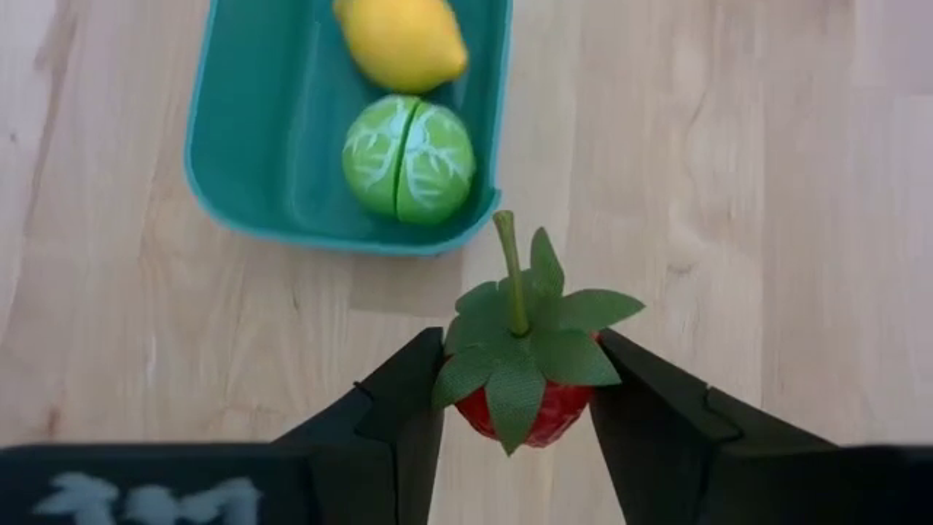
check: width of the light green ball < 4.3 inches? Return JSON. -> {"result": true}
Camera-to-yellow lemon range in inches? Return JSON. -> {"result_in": 7.2}
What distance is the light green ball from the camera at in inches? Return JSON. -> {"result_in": 6.8}
